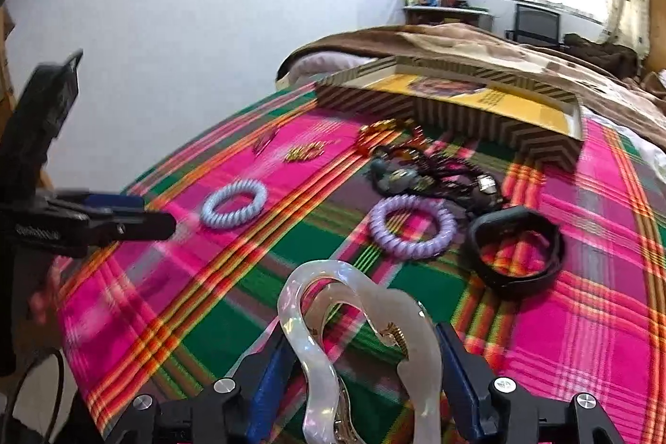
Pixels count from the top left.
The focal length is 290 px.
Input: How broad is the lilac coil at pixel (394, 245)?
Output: 52 millimeters
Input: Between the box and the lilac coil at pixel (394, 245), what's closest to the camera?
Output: the lilac coil
